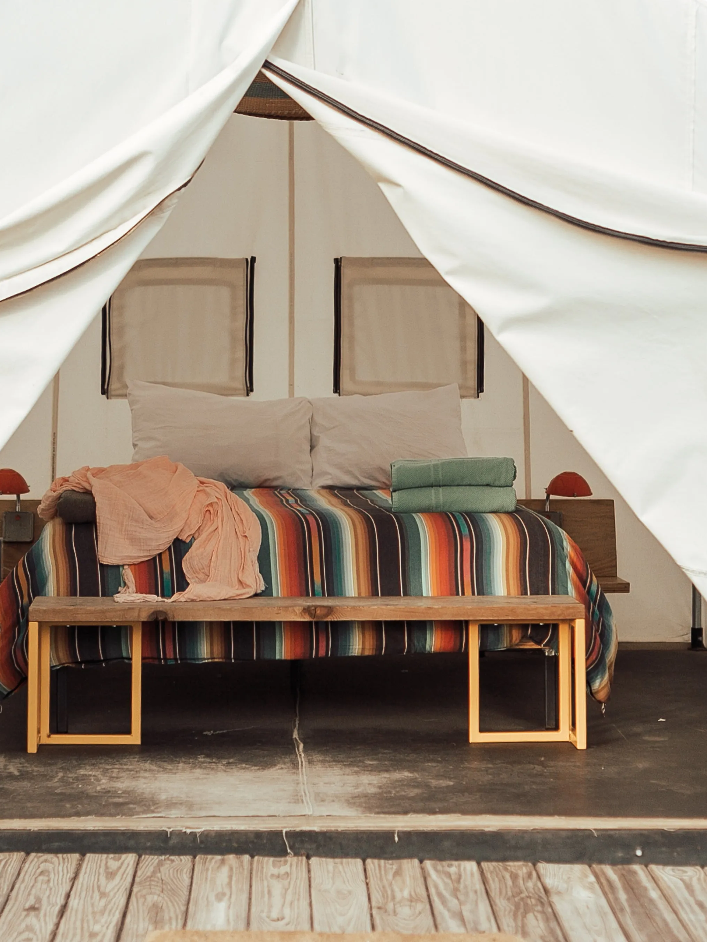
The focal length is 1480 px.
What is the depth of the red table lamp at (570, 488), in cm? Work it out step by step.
Opposite edges: (543, 504), (592, 489)
Physical span ≈ 18.5 cm
Span in pixels = sqrt((592 - 543)^2 + (504 - 489)^2) = 51 px
Depth = focal length * physical span / span in pixels = 1480 * 18.5 / 51 = 536.9 cm
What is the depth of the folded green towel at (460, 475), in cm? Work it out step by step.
Opposite edges: (391, 475), (515, 471)
Physical span ≈ 38.3 cm
Span in pixels = sqrt((515 - 391)^2 + (475 - 471)^2) = 124 px
Depth = focal length * physical span / span in pixels = 1480 * 38.3 / 124 = 457.1 cm
